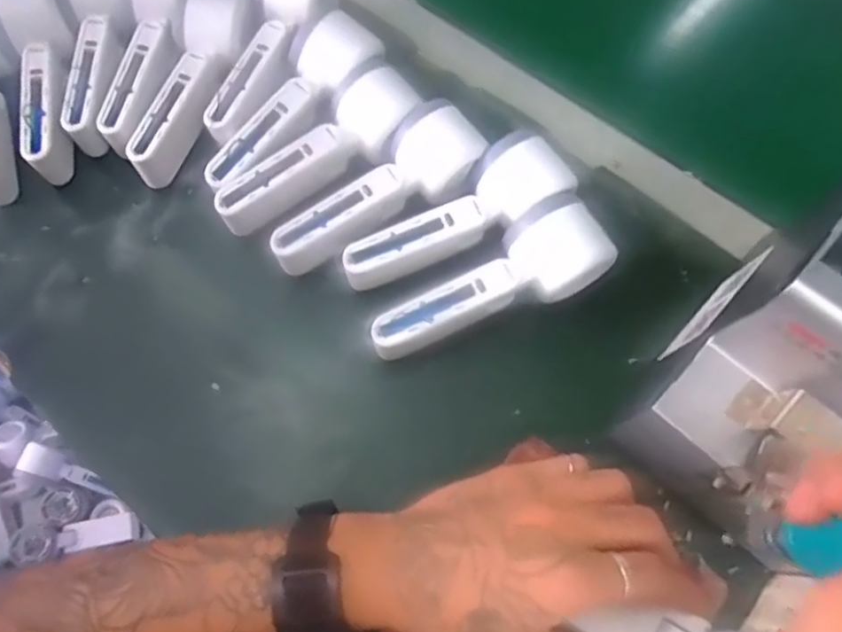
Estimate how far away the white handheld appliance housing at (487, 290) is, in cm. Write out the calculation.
Edges: (386, 359), (603, 228)
Real span ~ 16.5 cm
Apparent span = sqrt((603 - 386)**2 + (359 - 228)**2) = 253 px
Focal length ~ 600 px
Distance from the camera = focal length * real span / apparent span = 600 * 16.5 / 253 = 39.1 cm
